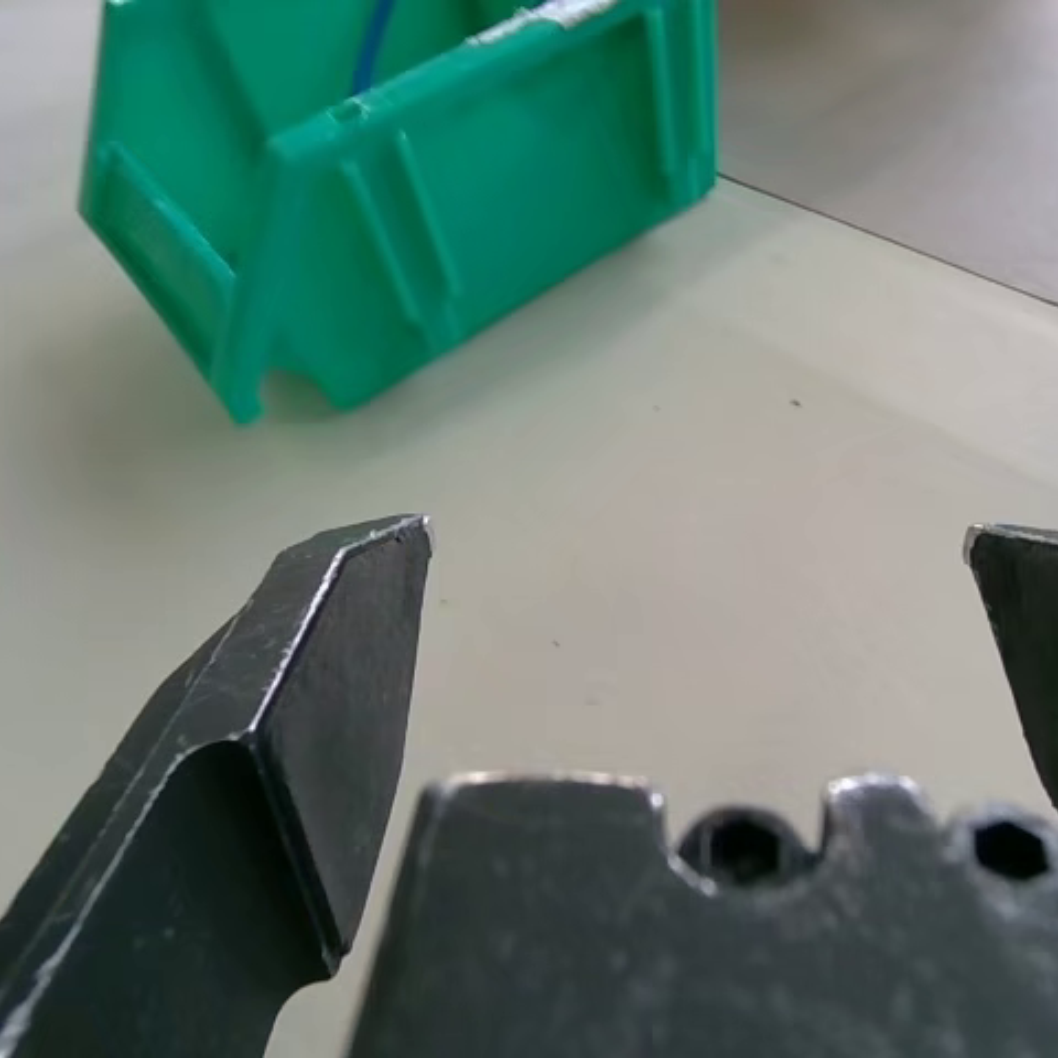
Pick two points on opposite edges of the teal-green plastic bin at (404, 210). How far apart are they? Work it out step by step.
Physical size ≈ 18.5 cm
Edge pixels: (82, 210), (677, 210)
Apparent size = 677 - 82 = 595 px
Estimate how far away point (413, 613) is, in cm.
9.7
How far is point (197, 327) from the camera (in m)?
0.24
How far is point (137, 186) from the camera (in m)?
0.25
